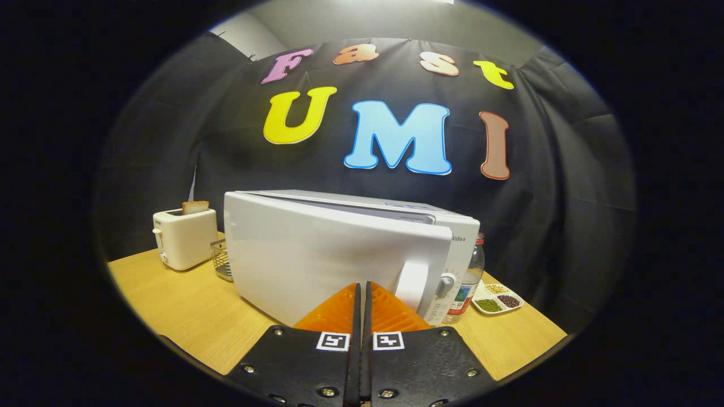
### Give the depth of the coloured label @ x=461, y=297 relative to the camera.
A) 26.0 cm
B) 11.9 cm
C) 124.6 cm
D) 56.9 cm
A)

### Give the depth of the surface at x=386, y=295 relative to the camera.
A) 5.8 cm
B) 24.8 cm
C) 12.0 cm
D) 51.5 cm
C)

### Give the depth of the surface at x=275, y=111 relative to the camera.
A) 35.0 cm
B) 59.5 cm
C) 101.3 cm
B)

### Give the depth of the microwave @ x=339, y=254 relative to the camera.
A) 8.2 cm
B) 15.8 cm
B)

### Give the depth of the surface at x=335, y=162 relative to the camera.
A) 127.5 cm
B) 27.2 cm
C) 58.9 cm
C)

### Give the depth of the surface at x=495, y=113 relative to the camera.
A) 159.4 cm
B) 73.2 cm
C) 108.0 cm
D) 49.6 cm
D)

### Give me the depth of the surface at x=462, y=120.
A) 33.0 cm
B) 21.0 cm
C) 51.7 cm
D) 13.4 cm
C)

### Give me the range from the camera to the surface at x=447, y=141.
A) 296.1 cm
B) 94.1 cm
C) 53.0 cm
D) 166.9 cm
C)

